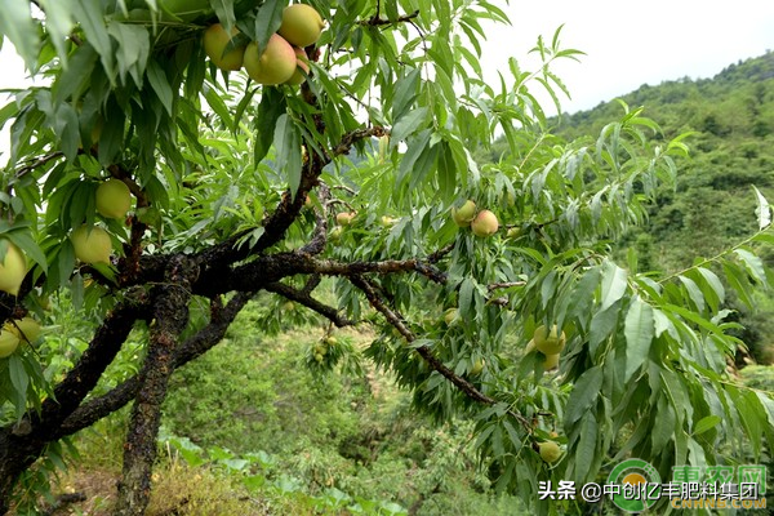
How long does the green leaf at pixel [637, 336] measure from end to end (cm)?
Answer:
11.8 centimeters
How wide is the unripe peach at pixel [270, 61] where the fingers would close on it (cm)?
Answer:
6.3 centimeters
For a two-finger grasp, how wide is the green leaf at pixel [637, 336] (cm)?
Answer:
3.9 centimeters
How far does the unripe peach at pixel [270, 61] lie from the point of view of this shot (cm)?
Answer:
92.0 centimeters
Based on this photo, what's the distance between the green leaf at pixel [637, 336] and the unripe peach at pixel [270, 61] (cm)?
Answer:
65.4 centimeters
